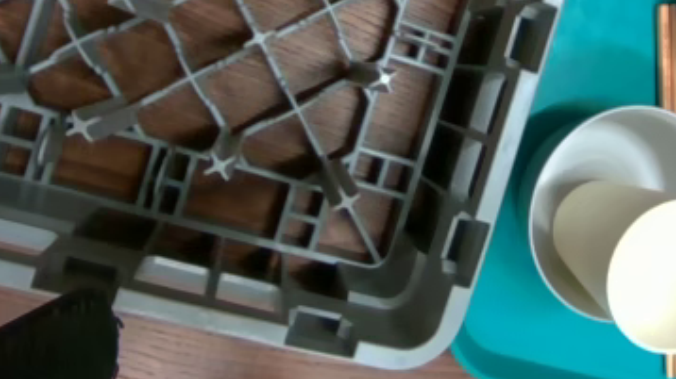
Operator: How far is it, along the gripper's heading, from the fingertips to the white cup at 646,244 (mm)? Roughly is fine.
Robot: 160 mm
Operator: How far across, left or right, is the white cup at 646,244 from the jaws (mm)? Roughly is fine.
Robot: right: 111 mm
